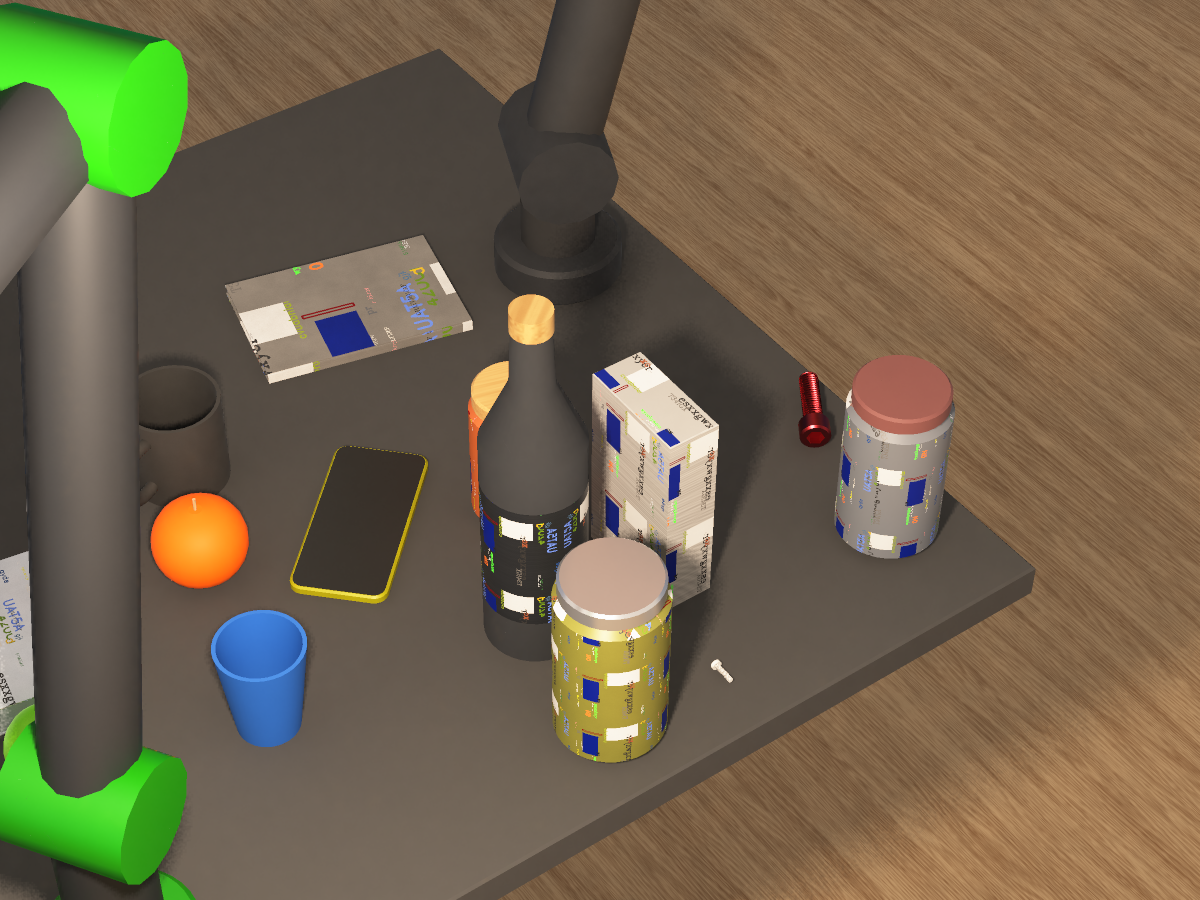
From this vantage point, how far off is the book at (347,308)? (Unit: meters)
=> 2.05
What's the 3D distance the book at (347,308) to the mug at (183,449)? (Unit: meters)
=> 0.25
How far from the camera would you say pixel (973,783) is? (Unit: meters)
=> 2.85
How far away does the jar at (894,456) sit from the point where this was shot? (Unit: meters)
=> 1.78
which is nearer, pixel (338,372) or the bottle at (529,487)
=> bottle at (529,487)
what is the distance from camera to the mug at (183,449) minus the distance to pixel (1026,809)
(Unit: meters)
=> -0.97
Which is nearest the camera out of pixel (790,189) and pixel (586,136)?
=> pixel (586,136)
